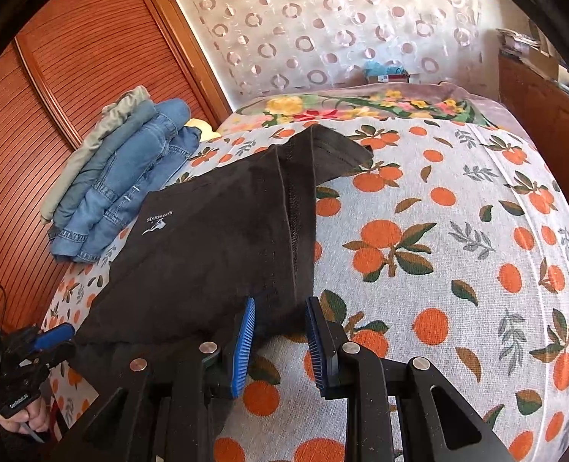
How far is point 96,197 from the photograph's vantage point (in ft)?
0.77

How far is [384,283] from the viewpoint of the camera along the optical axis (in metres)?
0.14

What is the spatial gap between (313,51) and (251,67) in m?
0.56

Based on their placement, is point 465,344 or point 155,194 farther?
point 155,194

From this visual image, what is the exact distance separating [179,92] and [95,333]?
3.810 ft

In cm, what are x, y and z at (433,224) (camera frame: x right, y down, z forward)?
(11.0, -0.6, 14.8)

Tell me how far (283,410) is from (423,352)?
8.3cm

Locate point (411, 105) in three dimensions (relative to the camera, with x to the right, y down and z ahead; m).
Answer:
(0.537, -0.536, 0.784)

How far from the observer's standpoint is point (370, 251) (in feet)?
0.50

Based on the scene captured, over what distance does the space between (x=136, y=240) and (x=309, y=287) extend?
0.718 ft

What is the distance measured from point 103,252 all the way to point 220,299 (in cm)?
24.3

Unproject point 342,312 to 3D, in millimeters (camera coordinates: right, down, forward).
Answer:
(35, 49, 132)

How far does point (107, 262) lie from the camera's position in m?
0.26

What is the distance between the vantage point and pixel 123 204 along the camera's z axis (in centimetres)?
27.2

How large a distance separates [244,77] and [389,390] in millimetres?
2268

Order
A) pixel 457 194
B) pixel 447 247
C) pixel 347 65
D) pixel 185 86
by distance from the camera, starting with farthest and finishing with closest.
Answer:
pixel 347 65 > pixel 185 86 > pixel 457 194 > pixel 447 247

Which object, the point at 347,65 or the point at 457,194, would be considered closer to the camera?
the point at 457,194

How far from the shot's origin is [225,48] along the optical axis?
60.73 inches

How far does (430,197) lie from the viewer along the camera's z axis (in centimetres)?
16.3

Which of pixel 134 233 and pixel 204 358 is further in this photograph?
pixel 134 233

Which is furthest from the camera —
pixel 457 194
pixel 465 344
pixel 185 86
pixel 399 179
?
pixel 185 86

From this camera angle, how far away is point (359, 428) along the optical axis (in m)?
0.04

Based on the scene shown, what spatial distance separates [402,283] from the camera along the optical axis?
13.1cm
